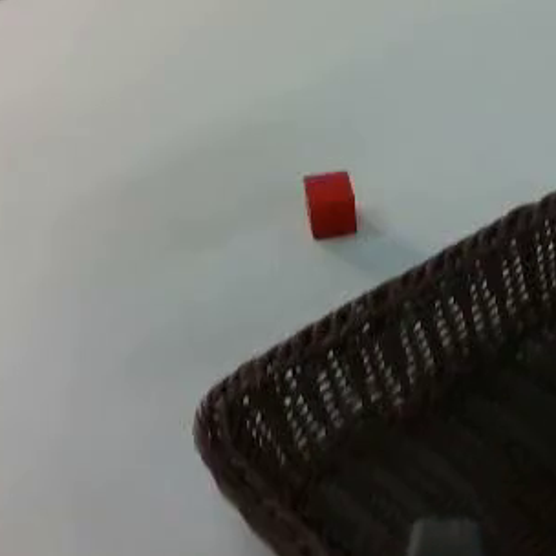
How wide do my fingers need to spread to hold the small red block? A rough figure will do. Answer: 0.03 m
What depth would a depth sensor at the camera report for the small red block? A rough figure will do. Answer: 0.68 m
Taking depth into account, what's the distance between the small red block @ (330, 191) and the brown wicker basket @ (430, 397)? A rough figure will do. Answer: 0.17 m
